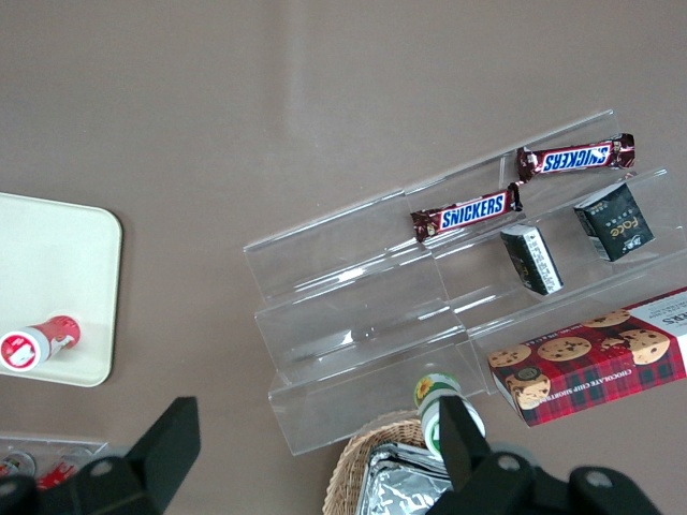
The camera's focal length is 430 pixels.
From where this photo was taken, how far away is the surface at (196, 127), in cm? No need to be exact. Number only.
57
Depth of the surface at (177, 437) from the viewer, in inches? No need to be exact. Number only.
5
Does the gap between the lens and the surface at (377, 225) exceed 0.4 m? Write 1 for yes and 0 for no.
1
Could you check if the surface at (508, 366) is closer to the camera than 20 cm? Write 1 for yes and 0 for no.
0
